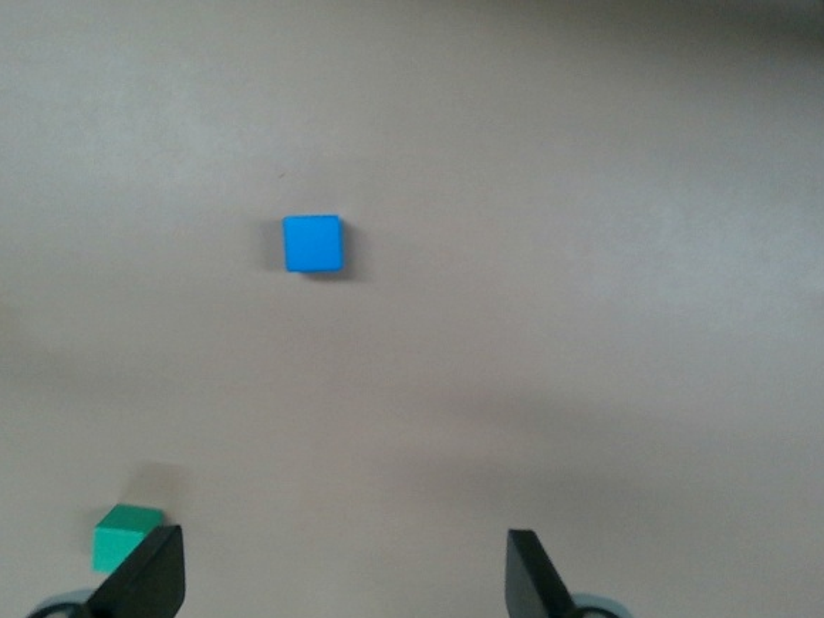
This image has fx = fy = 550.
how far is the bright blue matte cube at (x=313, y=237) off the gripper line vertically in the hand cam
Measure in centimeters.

11.5 centimeters up

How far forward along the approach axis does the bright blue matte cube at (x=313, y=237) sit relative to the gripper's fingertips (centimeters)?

about 34.4 centimeters

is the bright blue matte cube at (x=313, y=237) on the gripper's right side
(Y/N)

N

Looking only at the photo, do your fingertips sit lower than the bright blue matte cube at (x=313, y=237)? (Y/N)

Y

